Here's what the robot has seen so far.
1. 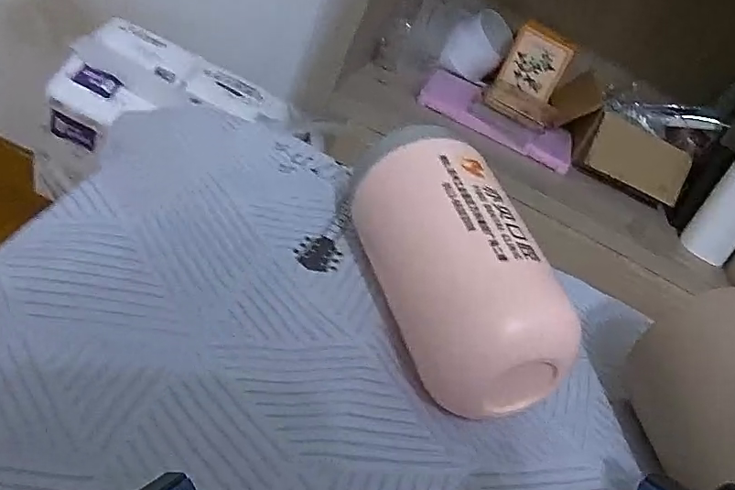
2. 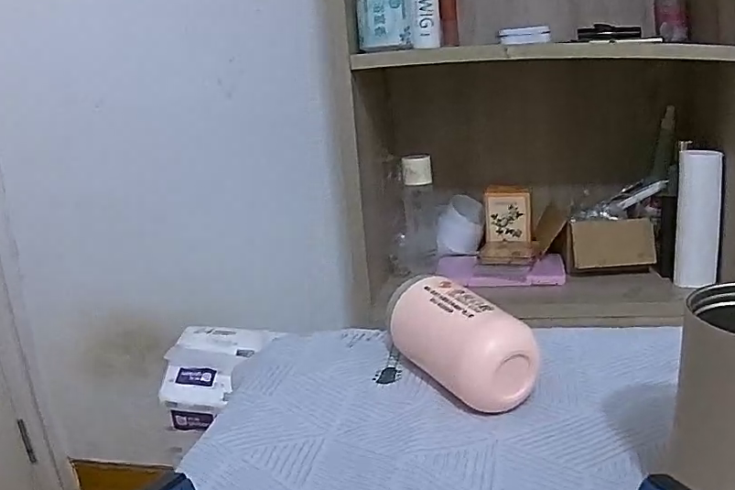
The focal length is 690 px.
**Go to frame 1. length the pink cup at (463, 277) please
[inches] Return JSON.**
{"result_in": 4.7}

